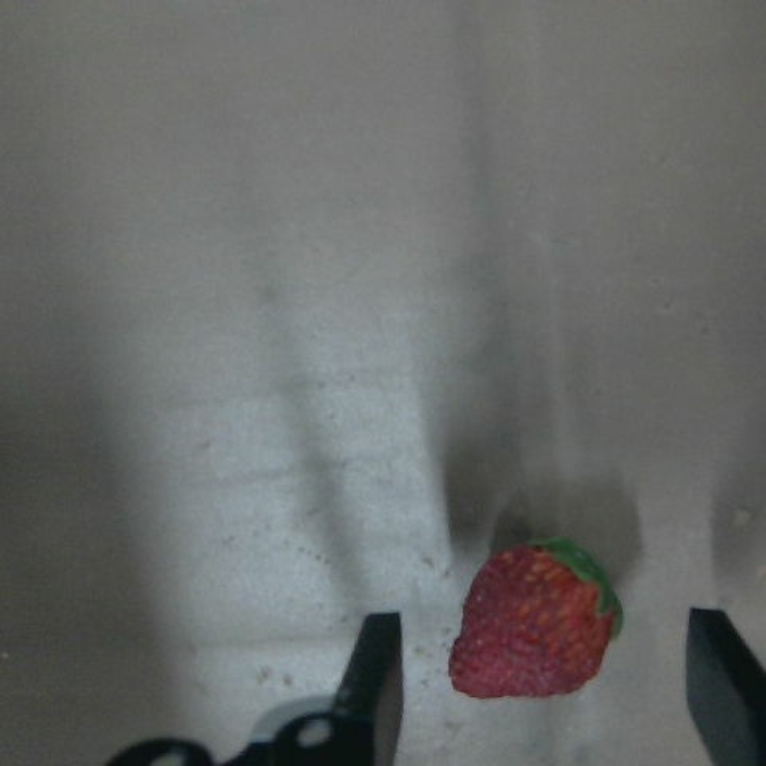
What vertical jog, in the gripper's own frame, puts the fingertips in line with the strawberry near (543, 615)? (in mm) up 8 millimeters
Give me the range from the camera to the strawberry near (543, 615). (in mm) 159 millimeters
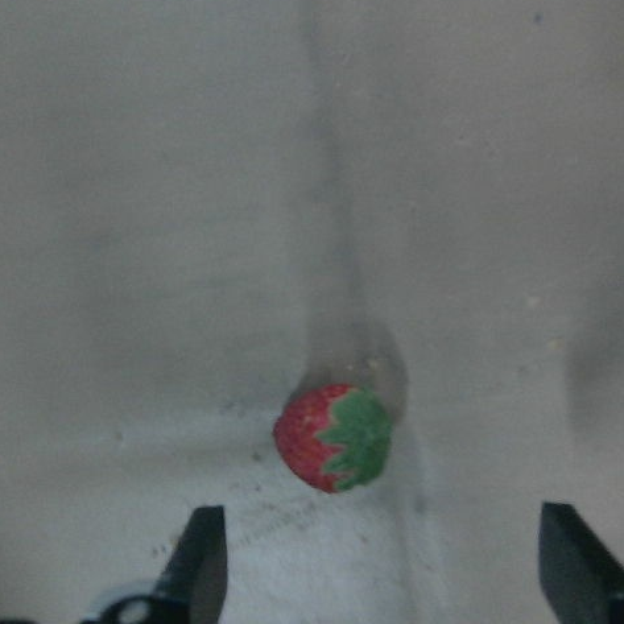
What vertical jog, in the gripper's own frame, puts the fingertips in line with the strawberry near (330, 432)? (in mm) up 20 millimeters
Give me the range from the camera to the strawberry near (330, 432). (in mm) 177 millimeters
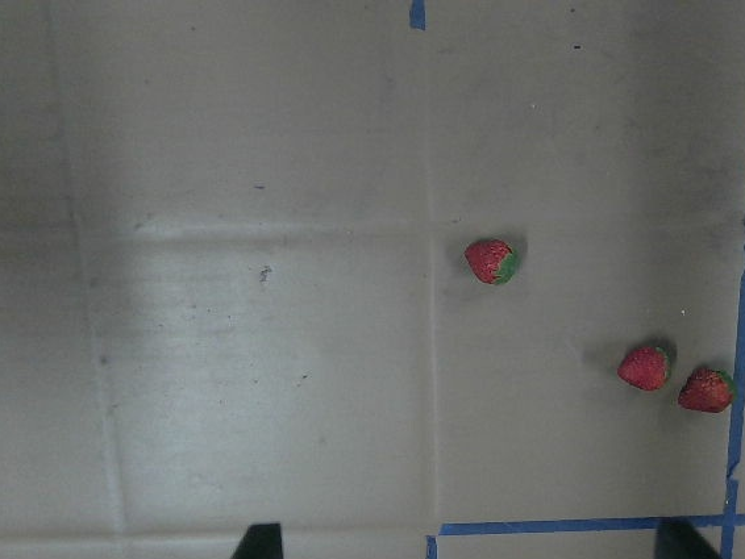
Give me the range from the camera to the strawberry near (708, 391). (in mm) 450 millimeters
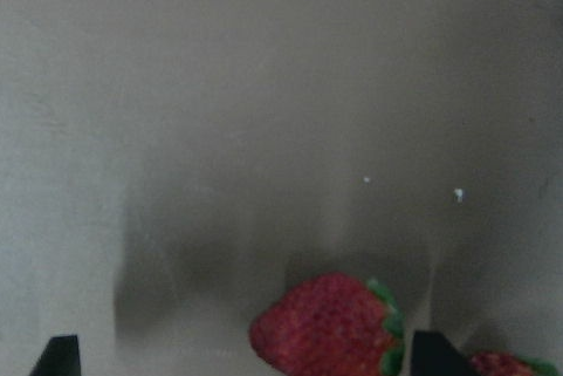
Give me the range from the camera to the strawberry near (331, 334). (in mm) 141 millimeters
